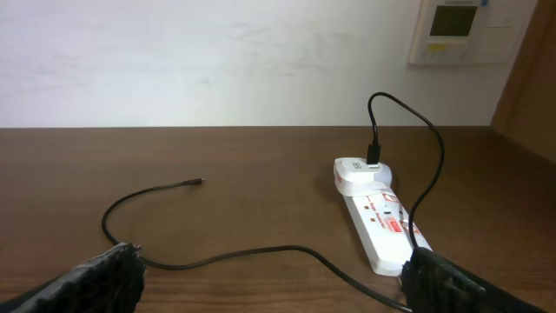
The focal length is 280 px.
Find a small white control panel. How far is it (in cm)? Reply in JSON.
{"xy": [456, 31], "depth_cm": 54.3}
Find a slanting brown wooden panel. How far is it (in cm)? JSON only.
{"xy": [532, 87], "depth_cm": 55.2}
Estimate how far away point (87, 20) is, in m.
0.505
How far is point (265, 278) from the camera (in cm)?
28.5
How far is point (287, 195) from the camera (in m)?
0.408
